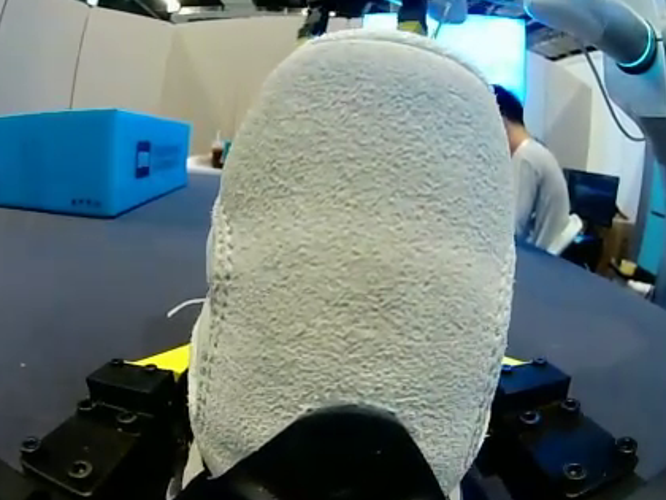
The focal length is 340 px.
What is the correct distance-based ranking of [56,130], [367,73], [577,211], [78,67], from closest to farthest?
1. [367,73]
2. [56,130]
3. [78,67]
4. [577,211]

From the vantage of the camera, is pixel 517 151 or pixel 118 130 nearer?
pixel 118 130

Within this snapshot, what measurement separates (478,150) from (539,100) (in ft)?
9.051

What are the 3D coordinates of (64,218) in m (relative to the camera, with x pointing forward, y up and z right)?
(0.334, 0.031, -0.351)

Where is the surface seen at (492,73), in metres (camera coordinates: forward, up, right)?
(1.569, 0.984, 0.922)

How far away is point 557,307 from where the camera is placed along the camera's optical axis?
256 millimetres

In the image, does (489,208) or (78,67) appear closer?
(489,208)

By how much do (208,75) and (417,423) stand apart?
275.4 cm

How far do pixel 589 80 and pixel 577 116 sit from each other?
0.689 metres

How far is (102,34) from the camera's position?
164.8 cm

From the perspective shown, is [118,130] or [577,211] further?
[577,211]

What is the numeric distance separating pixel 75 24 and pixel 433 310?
109.13 inches

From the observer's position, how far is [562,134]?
2.195 metres

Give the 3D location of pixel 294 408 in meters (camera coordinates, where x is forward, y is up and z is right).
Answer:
(0.053, -0.027, -0.007)

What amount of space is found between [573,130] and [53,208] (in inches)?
128.57

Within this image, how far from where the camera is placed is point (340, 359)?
0.054 meters

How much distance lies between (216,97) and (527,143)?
220.9 centimetres

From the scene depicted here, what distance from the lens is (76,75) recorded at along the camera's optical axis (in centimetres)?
162.8

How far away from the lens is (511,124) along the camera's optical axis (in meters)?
0.963

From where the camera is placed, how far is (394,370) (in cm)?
5.4

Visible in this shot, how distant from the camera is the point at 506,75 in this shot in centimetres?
153.5

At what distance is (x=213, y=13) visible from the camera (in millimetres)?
4779

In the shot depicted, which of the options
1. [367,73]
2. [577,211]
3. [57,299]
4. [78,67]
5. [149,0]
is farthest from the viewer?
[149,0]
